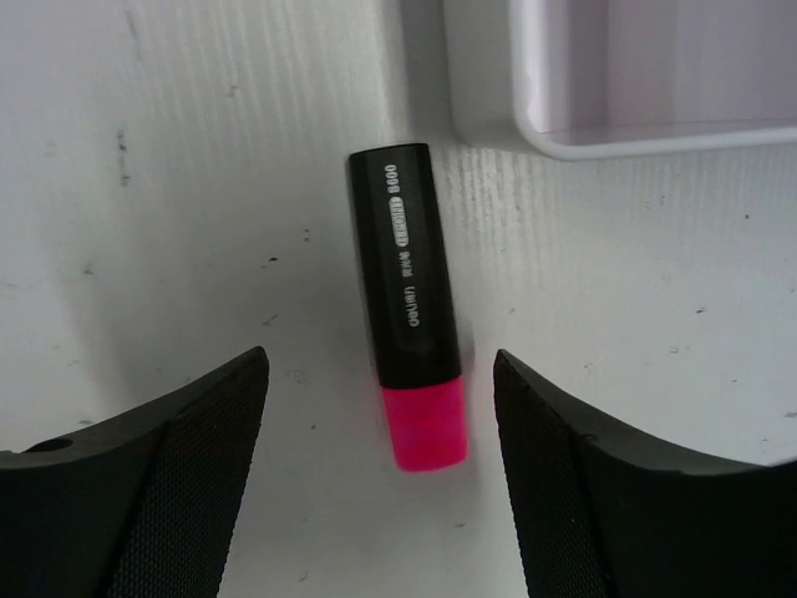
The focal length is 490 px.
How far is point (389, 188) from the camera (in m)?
0.142
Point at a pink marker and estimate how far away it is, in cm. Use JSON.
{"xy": [400, 231], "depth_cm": 14.5}
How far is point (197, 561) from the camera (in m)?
0.099
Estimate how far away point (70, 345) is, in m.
0.161
